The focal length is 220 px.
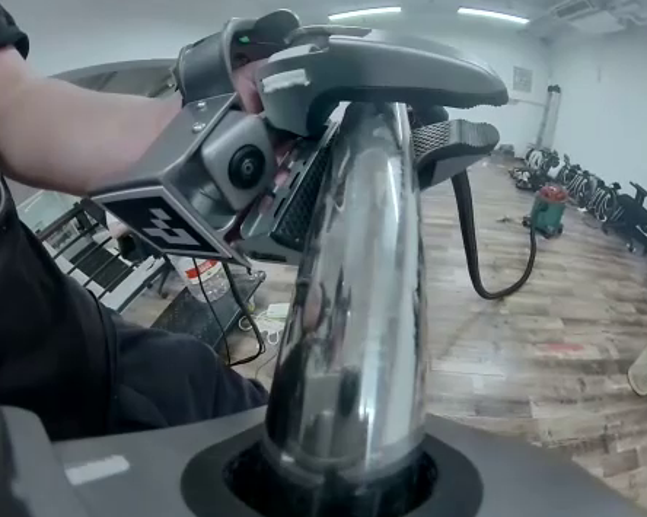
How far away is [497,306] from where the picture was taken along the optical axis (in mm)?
1038

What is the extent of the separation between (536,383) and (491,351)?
26.6 cm

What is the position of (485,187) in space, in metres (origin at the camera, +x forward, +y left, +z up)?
(2.694, -2.279, 1.101)

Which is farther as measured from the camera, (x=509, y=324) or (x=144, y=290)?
(x=144, y=290)

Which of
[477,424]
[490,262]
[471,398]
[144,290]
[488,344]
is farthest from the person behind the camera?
[144,290]

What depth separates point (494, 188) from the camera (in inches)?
103.45

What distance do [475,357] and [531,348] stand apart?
0.331 meters

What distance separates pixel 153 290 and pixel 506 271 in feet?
9.550

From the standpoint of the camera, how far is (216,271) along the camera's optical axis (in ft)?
4.001

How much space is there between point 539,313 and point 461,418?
2.767ft

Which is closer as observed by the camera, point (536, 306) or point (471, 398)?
point (471, 398)

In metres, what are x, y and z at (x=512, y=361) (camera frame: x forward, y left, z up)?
(0.755, -0.890, -0.456)

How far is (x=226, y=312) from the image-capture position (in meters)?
1.139

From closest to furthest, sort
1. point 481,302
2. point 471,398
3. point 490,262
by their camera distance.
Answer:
point 471,398
point 481,302
point 490,262

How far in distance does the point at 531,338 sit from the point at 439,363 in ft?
1.832

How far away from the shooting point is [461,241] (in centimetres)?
164.5

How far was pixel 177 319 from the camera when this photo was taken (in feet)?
3.737

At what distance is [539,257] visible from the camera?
52.00 inches

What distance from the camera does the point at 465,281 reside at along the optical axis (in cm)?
125.5

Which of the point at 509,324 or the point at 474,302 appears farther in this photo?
the point at 474,302

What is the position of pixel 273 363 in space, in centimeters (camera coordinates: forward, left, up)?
(100.6, 25.7, -51.4)

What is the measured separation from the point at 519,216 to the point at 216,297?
2.901 metres

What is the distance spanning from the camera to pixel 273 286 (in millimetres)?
1527
